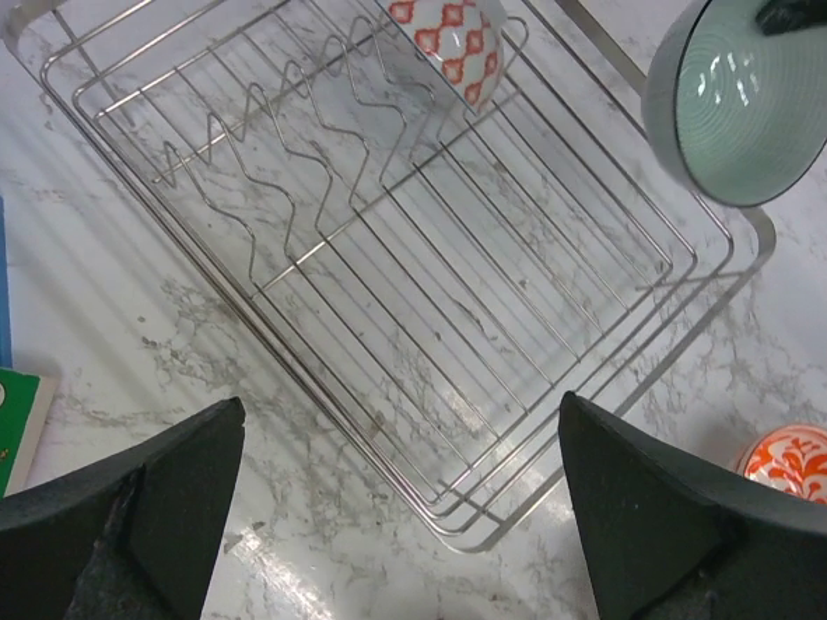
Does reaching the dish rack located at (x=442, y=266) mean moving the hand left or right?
Right, as far as I can tell.
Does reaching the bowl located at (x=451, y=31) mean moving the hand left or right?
Right, as far as I can tell.
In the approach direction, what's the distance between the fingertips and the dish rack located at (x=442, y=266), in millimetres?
Something like 243 millimetres.
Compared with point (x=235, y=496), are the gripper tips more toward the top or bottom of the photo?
The gripper tips are nearer the top of the photo than point (x=235, y=496).
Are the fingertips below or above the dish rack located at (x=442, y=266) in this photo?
In the photo, the fingertips are below the dish rack located at (x=442, y=266).
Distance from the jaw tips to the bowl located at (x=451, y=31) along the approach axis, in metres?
Close to 0.277 metres.
